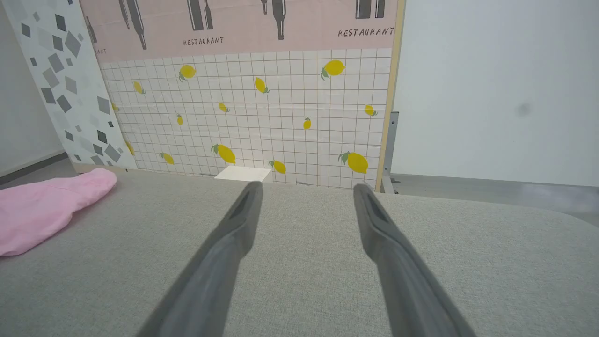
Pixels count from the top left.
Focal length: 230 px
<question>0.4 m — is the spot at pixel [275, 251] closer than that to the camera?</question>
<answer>yes</answer>
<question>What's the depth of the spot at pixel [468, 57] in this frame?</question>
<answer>The spot at pixel [468, 57] sits about 0.816 m away.</answer>
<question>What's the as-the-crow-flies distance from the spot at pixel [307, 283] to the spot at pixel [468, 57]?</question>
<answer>Roughly 0.980 m in a straight line.</answer>
